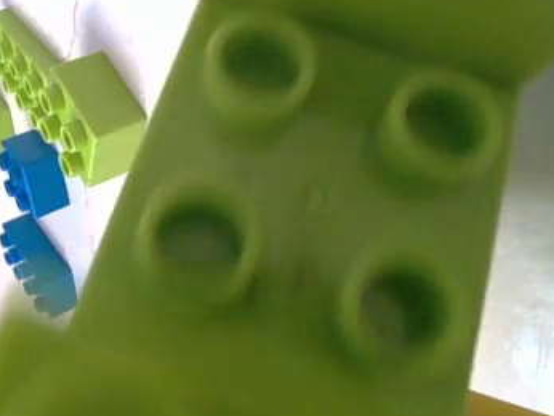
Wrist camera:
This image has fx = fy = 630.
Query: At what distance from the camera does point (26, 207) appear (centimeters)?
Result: Roughly 31.2 cm.
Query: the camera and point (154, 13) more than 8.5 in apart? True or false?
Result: False.
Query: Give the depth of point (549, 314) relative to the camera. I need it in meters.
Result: Roughly 0.107 m.
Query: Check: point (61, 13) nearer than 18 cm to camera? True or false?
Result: False.
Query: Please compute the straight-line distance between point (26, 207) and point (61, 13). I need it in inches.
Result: Roughly 5.0 in.
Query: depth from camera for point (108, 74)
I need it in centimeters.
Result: Roughly 20.1 cm.
